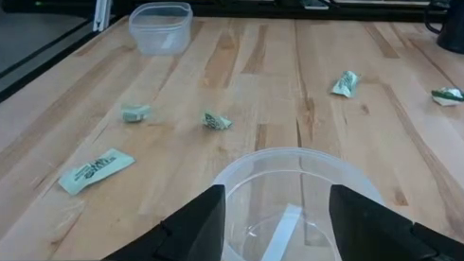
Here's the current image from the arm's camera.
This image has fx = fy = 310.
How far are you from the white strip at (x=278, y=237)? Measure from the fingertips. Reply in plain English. Distance from the fingertips to the white strip at (x=278, y=237): 12.8 cm.
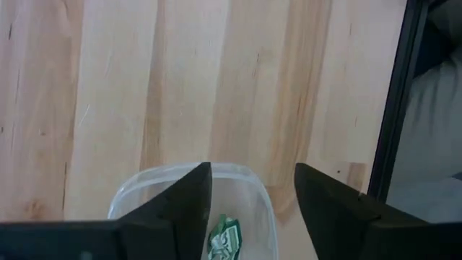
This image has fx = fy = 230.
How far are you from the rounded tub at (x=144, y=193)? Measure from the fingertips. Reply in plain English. Distance from the fingertips to the rounded tub at (x=144, y=193): 10.4 cm.
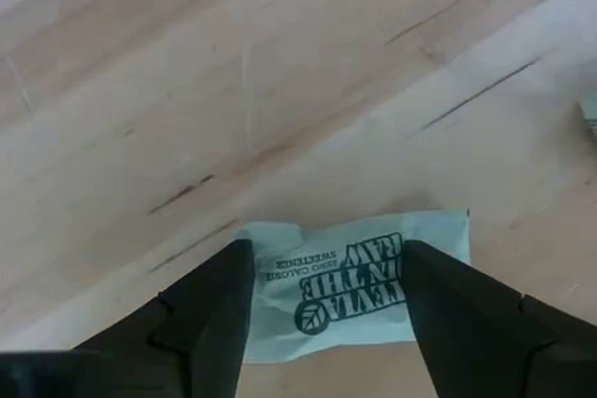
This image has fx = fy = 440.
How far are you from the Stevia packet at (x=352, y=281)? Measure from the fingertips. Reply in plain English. Distance from the fingertips to the Stevia packet at (x=352, y=281): 0.9 cm.
